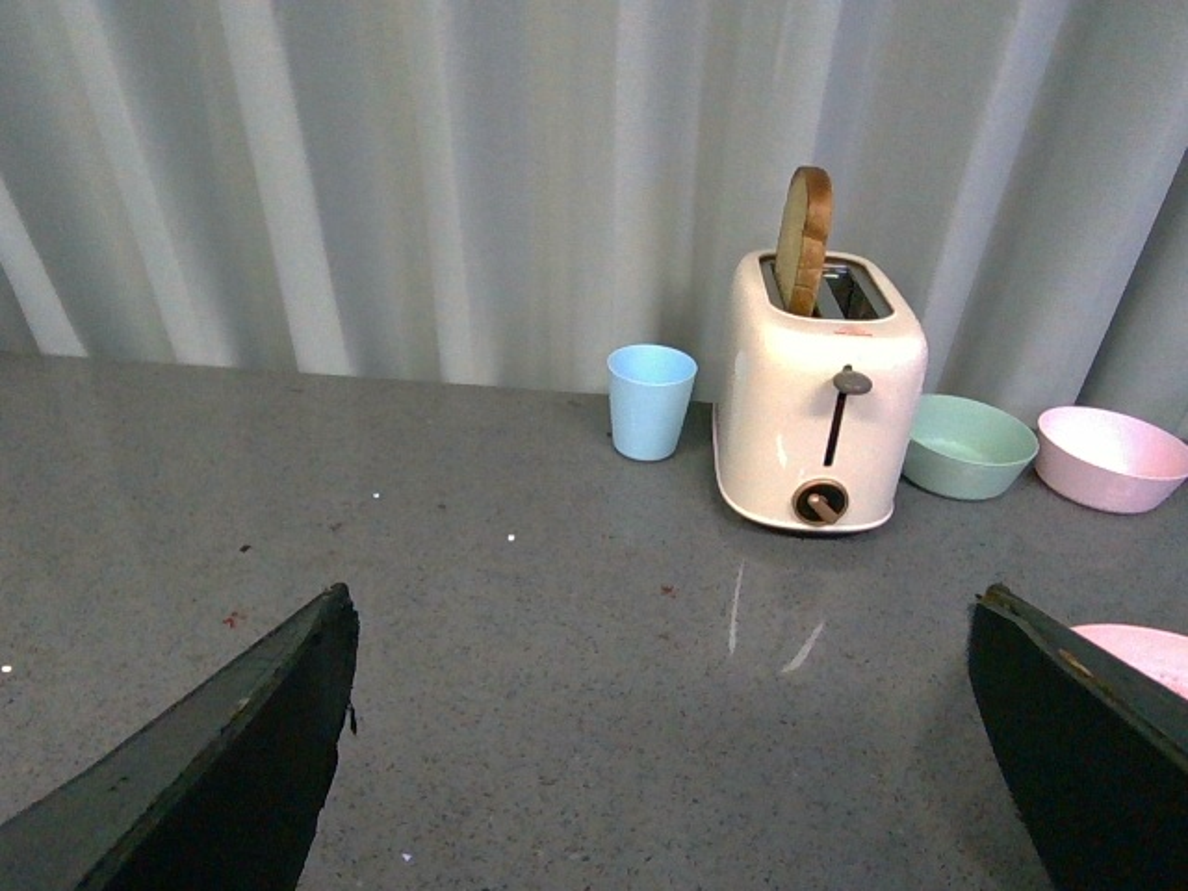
Would the toaster seen at (813,413) make it through a 80 millimeters-wide passage?
A) No B) Yes
A) No
What's the distance from my viewpoint to the pink plate seen at (1153,650)?
A) 1553 millimeters B) 237 millimeters C) 443 millimeters D) 830 millimeters
C) 443 millimeters
I'd like the distance from the camera to the toaster seen at (813,413).
A) 265 millimeters B) 958 millimeters C) 504 millimeters
C) 504 millimeters
